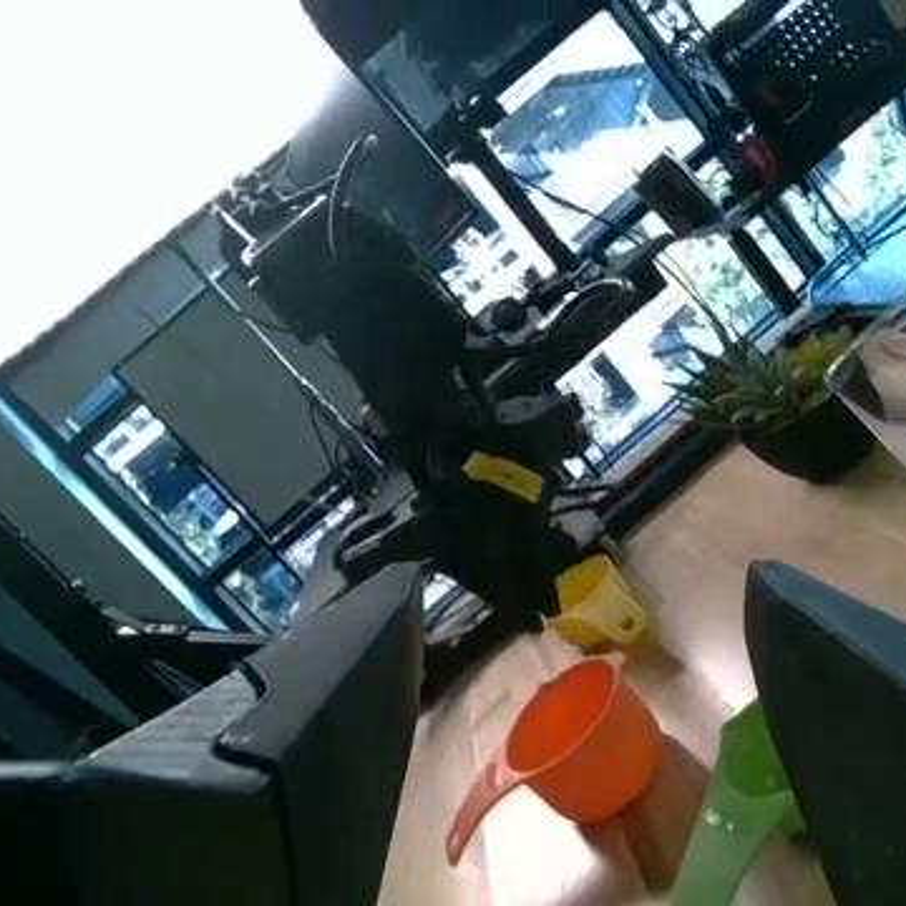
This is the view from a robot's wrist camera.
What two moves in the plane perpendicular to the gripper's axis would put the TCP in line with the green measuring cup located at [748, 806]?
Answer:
Right by 8.7 cm, then down by 20.3 cm.
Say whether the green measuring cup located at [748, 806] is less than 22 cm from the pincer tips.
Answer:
No.
